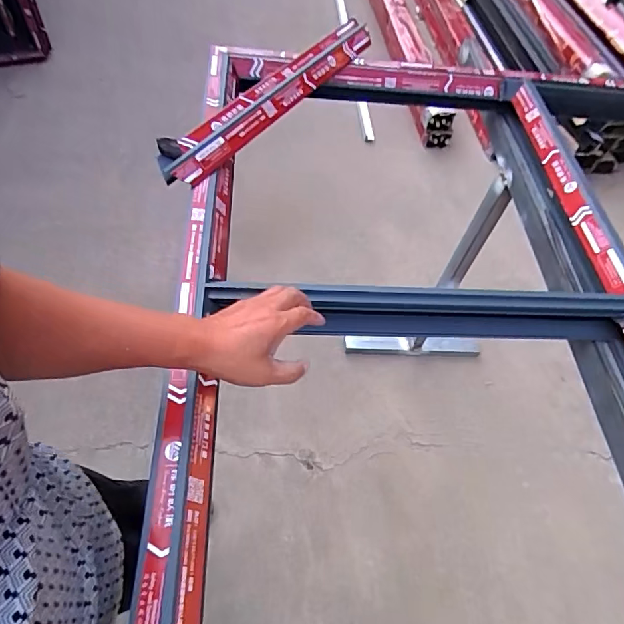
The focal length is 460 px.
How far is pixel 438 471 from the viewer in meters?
1.440

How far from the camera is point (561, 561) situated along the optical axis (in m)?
1.342

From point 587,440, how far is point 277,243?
4.373ft

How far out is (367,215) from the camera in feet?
6.509

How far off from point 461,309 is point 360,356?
0.906 meters

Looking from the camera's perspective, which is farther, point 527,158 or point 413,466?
point 413,466

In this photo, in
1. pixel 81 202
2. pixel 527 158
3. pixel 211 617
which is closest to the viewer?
pixel 527 158

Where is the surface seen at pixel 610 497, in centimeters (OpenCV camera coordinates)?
(90.6, 56.6, 142.2)

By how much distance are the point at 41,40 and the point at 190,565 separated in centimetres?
251.2

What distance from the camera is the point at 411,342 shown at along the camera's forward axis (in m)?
1.611

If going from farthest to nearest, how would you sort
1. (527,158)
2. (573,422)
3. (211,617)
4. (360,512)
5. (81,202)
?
(81,202)
(573,422)
(360,512)
(211,617)
(527,158)

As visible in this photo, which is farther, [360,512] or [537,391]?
[537,391]

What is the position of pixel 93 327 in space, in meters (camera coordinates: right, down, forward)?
(-0.206, 0.015, 0.435)

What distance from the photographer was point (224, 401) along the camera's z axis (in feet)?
4.750

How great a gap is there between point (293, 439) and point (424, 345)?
1.823 feet

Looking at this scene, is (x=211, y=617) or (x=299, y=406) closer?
(x=211, y=617)

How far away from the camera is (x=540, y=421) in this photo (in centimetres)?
154.9

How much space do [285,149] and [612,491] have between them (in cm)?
166.8

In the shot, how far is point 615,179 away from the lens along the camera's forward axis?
7.148 feet

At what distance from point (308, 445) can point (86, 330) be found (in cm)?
108.2

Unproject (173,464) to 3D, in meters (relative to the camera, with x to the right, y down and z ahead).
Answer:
(-0.153, 0.168, 0.508)

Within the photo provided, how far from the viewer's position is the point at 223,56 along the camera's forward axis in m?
0.940

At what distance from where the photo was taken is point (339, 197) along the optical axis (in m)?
1.978
